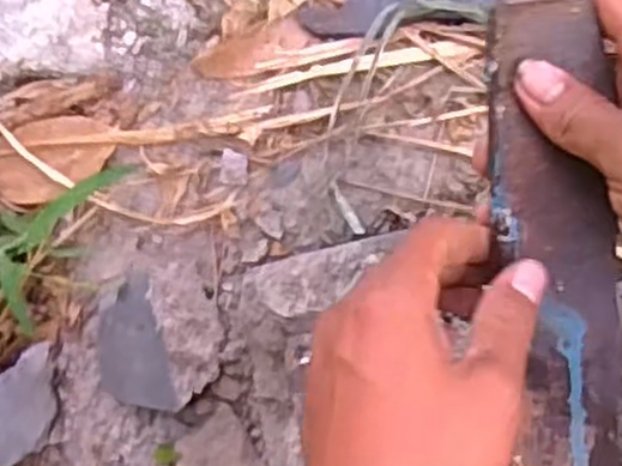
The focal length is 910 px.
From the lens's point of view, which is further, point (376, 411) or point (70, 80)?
point (70, 80)

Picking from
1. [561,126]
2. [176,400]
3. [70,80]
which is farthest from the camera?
[70,80]

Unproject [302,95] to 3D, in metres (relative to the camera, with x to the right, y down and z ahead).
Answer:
(-0.005, -0.088, 0.583)

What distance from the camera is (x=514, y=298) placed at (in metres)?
0.33

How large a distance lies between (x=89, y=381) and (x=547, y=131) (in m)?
0.39

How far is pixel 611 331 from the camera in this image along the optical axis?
1.218ft

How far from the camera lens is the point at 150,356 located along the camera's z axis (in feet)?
1.84

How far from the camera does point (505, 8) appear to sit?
1.085ft

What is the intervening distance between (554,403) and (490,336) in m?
0.08

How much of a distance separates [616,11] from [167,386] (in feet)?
1.14

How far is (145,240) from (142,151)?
2.28 inches

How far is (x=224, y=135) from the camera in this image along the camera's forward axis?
0.58m

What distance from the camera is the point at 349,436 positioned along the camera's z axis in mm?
295

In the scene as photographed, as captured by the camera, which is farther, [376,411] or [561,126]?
[561,126]

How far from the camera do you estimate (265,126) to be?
0.58m

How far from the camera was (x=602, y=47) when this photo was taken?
341 mm

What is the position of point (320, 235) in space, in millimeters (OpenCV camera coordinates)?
(6, 2, 585)

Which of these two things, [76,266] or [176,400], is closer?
[176,400]

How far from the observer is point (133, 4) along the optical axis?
0.60 m

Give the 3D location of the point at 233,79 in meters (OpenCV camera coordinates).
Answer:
(-0.050, -0.098, 0.589)

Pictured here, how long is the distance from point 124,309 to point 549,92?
1.111 feet

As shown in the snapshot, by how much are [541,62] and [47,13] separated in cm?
38.1

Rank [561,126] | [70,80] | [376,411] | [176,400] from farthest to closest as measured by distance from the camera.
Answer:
[70,80]
[176,400]
[561,126]
[376,411]
